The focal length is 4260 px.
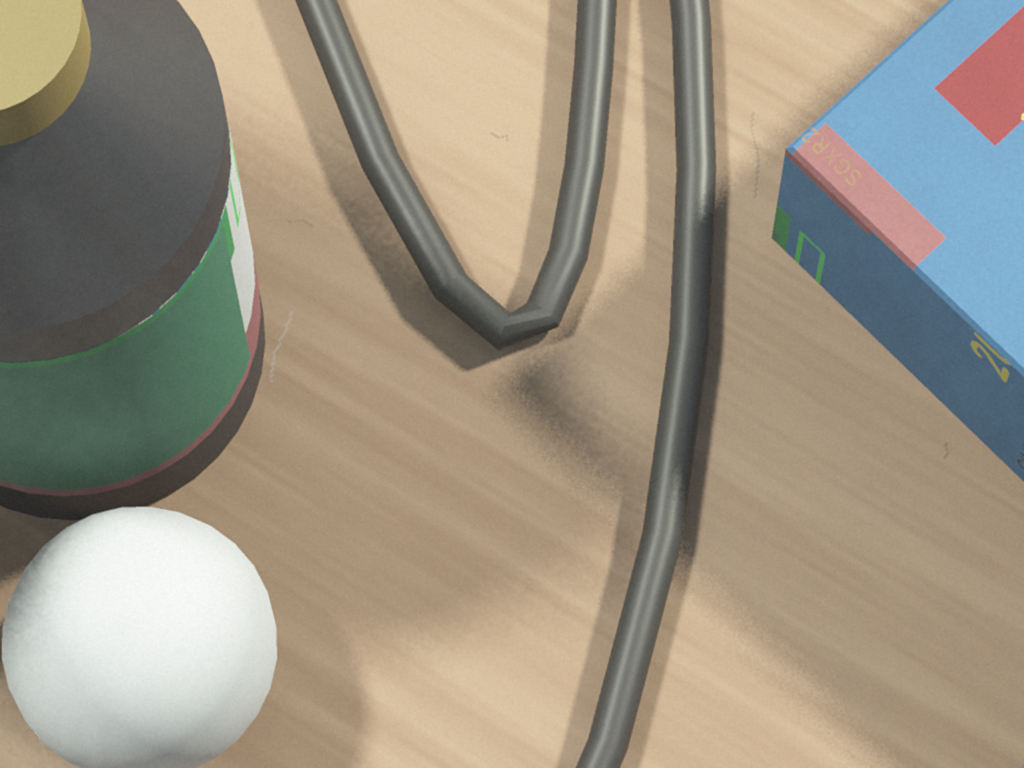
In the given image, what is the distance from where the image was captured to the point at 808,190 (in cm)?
69.7

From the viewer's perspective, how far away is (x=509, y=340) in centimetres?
72.2

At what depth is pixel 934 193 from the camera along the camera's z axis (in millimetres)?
687

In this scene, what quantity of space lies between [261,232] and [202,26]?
40 millimetres

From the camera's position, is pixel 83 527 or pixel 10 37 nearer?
pixel 10 37

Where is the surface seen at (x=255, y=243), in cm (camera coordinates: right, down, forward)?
(-4.4, -2.4, 73.3)

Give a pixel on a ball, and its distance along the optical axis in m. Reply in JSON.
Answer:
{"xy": [139, 641], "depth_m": 0.666}

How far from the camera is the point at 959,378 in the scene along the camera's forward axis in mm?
705

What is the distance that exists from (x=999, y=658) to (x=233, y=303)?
143 millimetres

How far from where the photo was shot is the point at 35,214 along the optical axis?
609 mm

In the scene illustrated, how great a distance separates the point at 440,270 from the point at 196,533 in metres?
0.072

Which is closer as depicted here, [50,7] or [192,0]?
[50,7]

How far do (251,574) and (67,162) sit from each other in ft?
0.331

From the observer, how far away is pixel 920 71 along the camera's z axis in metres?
0.694

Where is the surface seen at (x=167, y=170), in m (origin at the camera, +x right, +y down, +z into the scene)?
(-0.050, -0.031, 0.620)

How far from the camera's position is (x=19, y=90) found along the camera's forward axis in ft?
1.923

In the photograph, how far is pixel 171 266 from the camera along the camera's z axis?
628 mm
